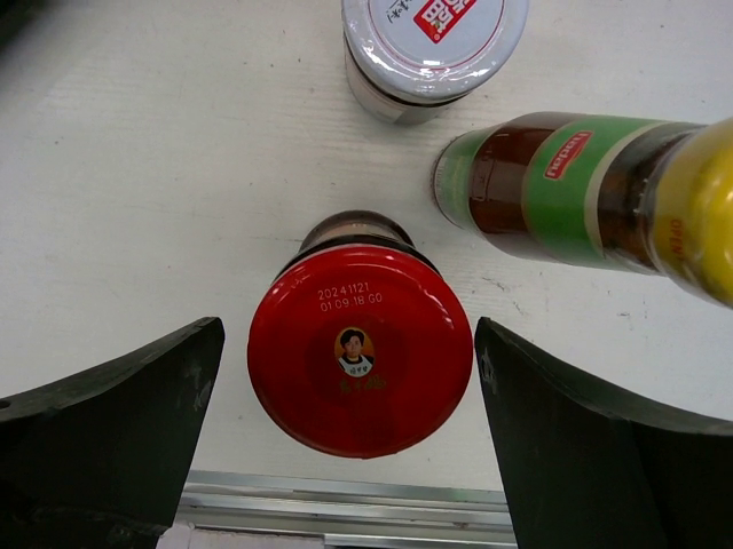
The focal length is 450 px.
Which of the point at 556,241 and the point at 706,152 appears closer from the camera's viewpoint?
the point at 706,152

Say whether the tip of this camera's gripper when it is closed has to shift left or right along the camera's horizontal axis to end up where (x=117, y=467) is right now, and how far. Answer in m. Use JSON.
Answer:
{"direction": "left", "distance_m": 0.043}

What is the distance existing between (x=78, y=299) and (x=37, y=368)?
5.4 centimetres

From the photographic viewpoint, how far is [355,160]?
0.804ft

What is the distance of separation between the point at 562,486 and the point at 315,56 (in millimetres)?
224

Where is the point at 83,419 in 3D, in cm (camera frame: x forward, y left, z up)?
(7.8, 5.0, -2.4)

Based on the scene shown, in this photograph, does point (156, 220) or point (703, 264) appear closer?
point (703, 264)

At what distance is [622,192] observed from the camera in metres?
0.088

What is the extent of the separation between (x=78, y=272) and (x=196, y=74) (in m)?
0.130

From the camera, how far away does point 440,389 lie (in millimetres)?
130

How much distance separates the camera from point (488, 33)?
145mm

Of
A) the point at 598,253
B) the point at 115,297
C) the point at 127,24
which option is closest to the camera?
the point at 598,253

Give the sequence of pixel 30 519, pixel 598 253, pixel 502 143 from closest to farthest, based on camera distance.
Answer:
pixel 30 519
pixel 598 253
pixel 502 143

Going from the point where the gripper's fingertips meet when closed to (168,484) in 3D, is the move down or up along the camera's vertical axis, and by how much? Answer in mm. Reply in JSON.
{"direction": "down", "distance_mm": 34}

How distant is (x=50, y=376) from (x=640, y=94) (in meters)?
0.378

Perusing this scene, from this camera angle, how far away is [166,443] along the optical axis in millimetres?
110

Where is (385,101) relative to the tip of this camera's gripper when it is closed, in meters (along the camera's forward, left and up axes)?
(0.031, -0.014, 0.089)

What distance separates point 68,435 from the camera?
2.90 inches

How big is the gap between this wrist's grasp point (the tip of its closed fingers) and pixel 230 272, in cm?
13.2

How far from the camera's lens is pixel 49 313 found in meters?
0.260

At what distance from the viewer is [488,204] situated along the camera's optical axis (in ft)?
0.492

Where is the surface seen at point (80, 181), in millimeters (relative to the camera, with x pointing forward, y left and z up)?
(243, 157, 55)

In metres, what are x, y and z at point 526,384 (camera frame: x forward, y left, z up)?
(0.104, -0.037, -0.024)

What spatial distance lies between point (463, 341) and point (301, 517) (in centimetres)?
23.2

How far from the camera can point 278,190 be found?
24.8 cm

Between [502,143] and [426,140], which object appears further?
[426,140]

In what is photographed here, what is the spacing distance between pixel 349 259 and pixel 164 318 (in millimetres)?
184
